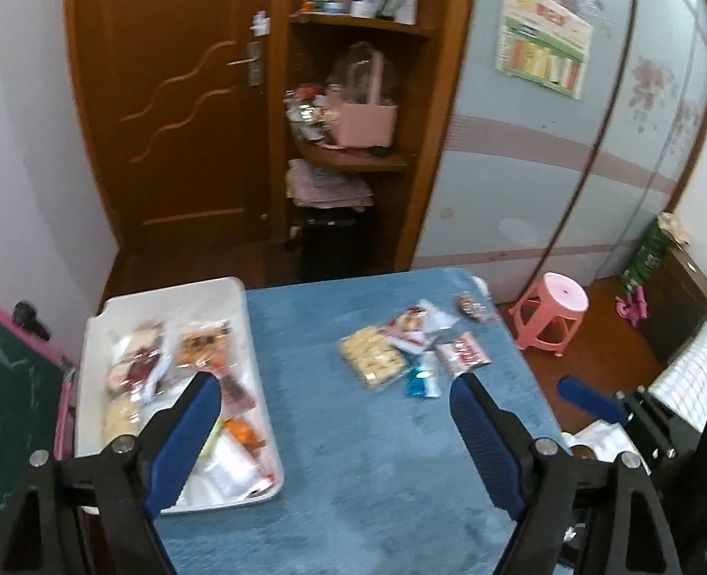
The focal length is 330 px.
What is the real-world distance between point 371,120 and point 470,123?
0.291 metres

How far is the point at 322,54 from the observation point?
1063 millimetres

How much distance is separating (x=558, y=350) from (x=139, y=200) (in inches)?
83.09

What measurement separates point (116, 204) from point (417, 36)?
4.763 feet

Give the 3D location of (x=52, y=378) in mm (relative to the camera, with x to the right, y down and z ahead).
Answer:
(-612, 189, 449)

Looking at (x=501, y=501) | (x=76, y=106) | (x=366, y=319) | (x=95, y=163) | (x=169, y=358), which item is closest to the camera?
(x=501, y=501)

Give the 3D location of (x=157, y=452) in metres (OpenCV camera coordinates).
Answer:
(-0.049, 0.042, 0.065)

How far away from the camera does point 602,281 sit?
1870mm

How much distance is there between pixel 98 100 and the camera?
893mm

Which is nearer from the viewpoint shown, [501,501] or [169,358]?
[501,501]

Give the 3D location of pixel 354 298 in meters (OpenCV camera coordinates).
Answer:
(0.001, 0.020, 0.579)

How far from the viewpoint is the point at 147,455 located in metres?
0.064

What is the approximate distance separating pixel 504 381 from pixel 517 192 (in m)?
0.812

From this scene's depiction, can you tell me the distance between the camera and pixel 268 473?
1.114ft

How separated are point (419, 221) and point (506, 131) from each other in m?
0.405

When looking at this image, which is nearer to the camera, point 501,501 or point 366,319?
point 501,501

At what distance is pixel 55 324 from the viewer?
0.788m

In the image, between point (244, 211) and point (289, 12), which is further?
point (244, 211)

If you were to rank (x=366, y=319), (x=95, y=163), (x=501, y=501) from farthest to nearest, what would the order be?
1. (x=95, y=163)
2. (x=366, y=319)
3. (x=501, y=501)

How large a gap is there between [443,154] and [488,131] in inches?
6.44

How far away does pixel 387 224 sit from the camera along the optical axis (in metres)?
1.128

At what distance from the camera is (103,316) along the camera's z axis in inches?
16.02

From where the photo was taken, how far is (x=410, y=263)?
1139 millimetres
